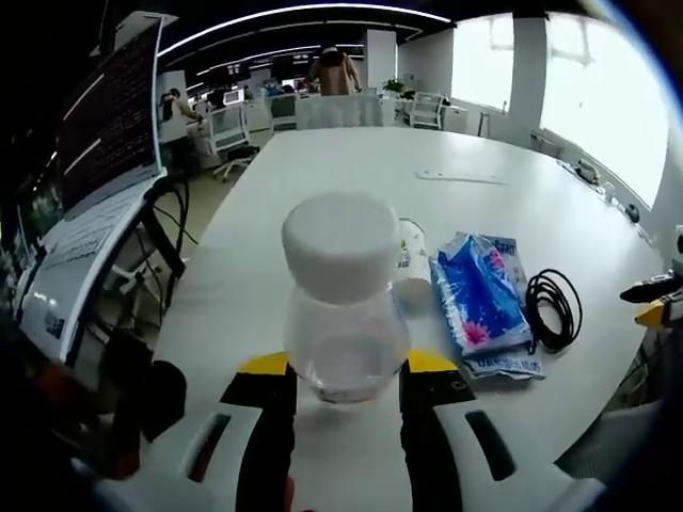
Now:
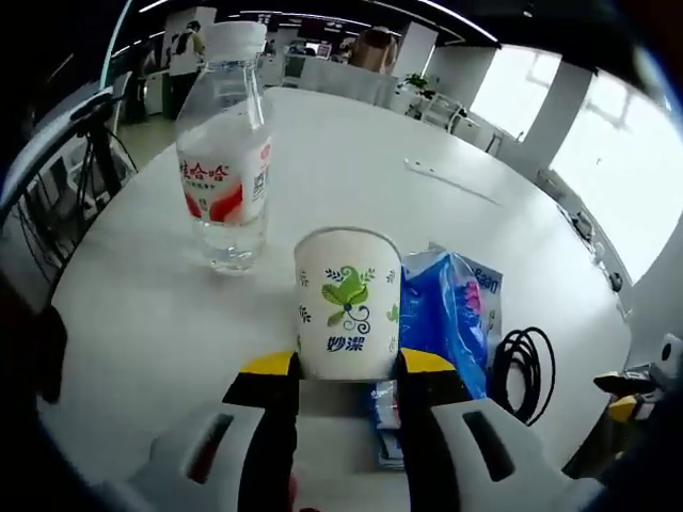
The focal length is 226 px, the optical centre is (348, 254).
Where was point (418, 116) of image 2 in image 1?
[407, 119]
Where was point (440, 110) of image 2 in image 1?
[425, 107]
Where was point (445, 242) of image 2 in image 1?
[466, 229]
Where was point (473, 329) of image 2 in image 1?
[503, 281]
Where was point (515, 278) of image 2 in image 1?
[530, 240]
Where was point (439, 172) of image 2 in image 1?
[446, 173]
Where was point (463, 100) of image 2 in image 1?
[442, 90]
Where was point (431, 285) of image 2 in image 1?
[466, 259]
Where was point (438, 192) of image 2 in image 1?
[450, 191]
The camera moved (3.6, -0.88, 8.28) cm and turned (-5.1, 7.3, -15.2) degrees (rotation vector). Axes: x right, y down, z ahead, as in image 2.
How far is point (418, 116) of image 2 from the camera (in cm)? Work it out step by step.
In image 1: (407, 119)
Lens distortion: too large to triangulate
Depth ≈ 276.3 cm
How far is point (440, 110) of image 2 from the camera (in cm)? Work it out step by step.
In image 1: (425, 107)
Lens distortion: too large to triangulate
Depth ≈ 258.3 cm
